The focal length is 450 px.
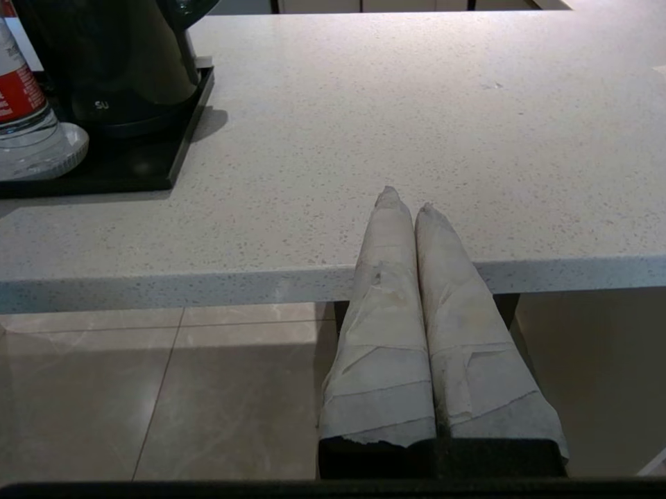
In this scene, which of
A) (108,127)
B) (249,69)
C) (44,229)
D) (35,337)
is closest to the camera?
(44,229)

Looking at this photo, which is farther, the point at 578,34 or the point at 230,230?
the point at 578,34

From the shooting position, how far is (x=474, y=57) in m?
0.564

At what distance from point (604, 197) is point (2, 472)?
1388 mm

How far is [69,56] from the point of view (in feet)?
1.368

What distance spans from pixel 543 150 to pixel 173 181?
337 millimetres

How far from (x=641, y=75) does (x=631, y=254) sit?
33.2 cm

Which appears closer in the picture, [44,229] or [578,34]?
[44,229]

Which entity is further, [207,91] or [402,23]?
[402,23]

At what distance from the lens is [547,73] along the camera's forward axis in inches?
20.35

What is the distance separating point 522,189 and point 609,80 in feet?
0.853

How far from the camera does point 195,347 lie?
1.327 m

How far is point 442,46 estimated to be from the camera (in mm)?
598

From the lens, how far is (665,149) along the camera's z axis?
1.272 ft

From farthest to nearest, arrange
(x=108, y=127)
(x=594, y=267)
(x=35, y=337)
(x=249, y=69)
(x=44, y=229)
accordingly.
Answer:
1. (x=35, y=337)
2. (x=249, y=69)
3. (x=108, y=127)
4. (x=44, y=229)
5. (x=594, y=267)

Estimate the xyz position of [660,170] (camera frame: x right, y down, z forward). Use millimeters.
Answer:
(290, -70, 366)

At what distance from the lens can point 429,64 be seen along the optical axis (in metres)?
0.559

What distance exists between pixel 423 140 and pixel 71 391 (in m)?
1.240

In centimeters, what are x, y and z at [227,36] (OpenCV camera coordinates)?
(-15.4, -31.2, 66.8)

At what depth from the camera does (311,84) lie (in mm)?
537

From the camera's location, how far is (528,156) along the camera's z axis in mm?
396

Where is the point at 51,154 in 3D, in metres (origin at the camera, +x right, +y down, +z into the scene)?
(-0.244, -0.082, 0.409)

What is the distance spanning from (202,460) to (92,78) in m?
0.950
